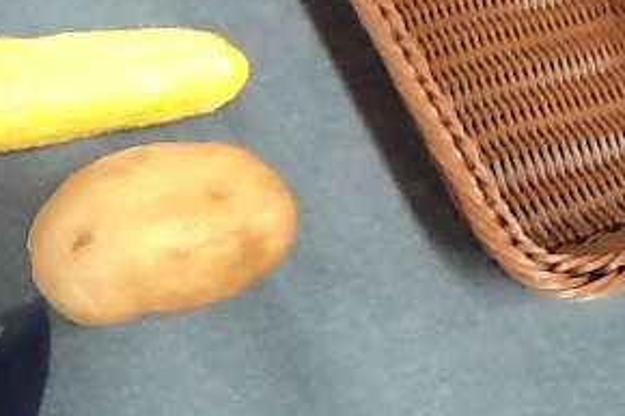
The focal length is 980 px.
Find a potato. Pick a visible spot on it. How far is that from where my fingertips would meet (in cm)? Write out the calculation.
Where the fingertips would meet: pixel (382, 326), depth ≈ 13.3 cm
Potato: pixel (162, 231), depth ≈ 32.7 cm
Ahead = object depth − fingertip depth = 32.7 − 13.3 = 19.4 cm
Right of the fingertips ≈ -7.3 cm
Down from the fingertips ≈ 0.8 cm
Total distance = √(ahead² + right² + down²) = √(19.4² + (-7.3)² + 0.8²) = 20.7 cm
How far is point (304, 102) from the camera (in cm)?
43.7
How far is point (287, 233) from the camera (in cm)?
35.5
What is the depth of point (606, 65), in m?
0.485
